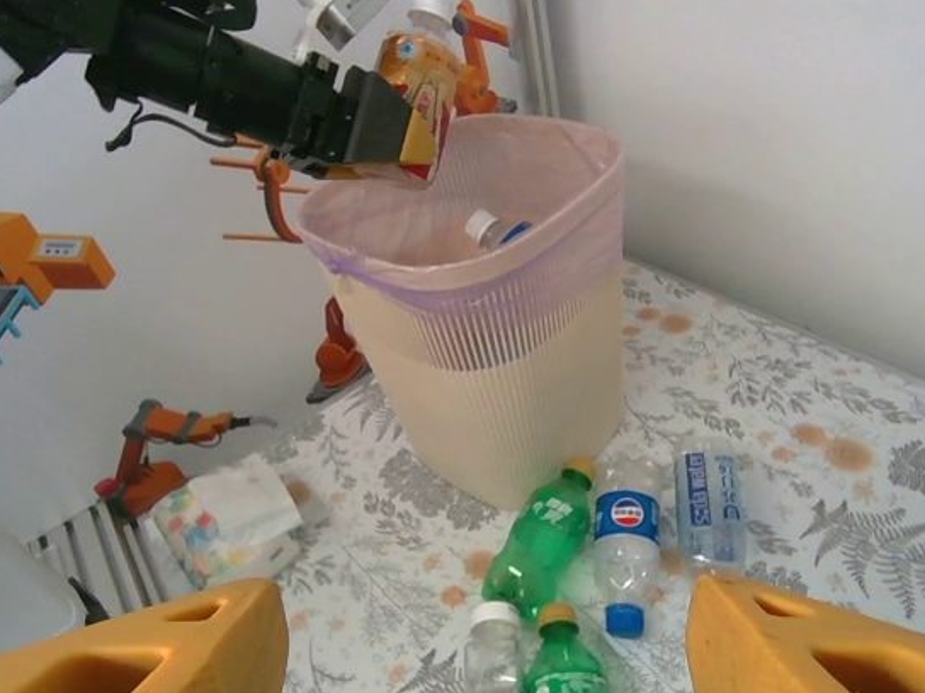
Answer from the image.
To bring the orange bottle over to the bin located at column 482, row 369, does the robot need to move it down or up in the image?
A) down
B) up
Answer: A
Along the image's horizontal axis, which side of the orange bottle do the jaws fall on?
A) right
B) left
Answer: A
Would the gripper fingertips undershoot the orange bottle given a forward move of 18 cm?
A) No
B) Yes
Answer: B
